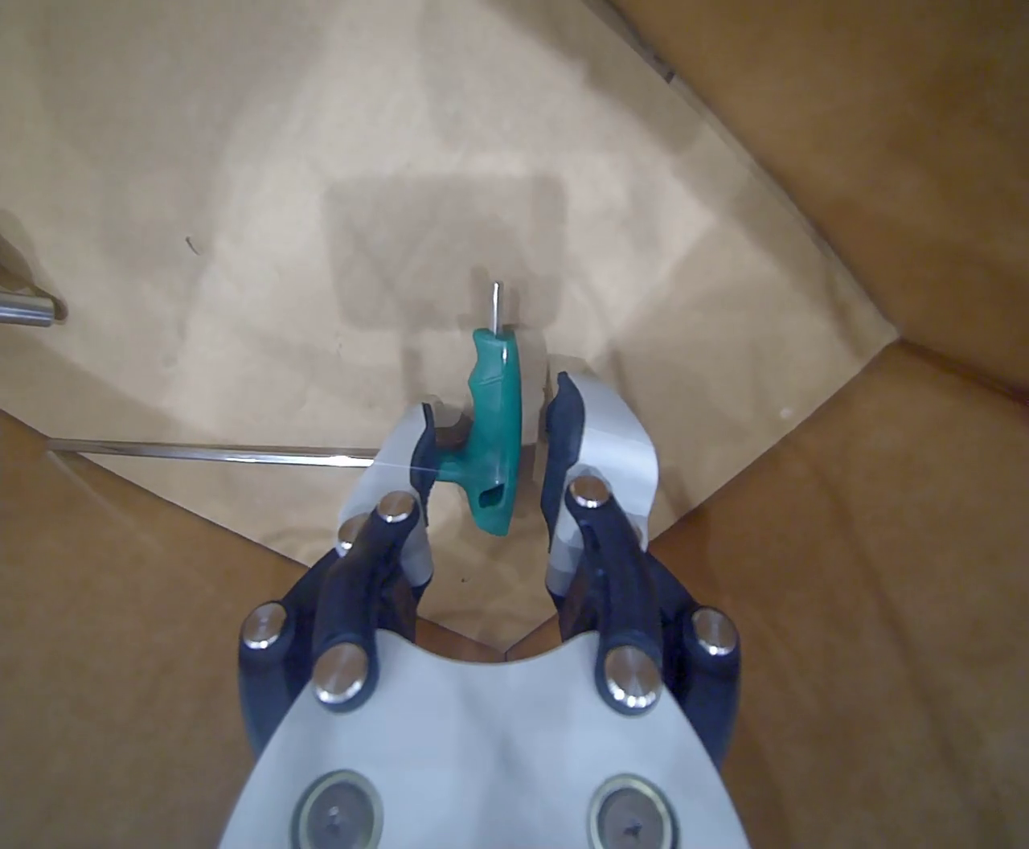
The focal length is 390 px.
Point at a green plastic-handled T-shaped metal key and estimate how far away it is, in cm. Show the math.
Pixel: (484, 467)
Edge pixels: (473, 519), (497, 281)
Span in the image = √((497 - 473)² + (519 - 281)²) = 239 px
Actual span ≈ 7.5 cm
Depth = focal length · actual span / span in the image = 390 · 7.5 / 239 = 12.2 cm
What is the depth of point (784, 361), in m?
0.129
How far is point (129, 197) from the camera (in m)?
0.104
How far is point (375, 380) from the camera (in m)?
0.130
